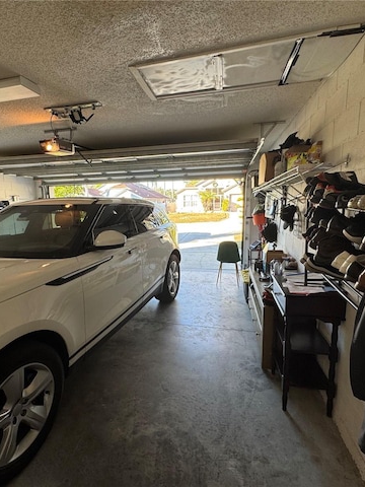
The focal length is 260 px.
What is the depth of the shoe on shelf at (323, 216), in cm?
154.0
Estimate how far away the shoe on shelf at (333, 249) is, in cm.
136.1
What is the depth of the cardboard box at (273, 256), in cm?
309.8
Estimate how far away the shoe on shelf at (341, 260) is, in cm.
127.7
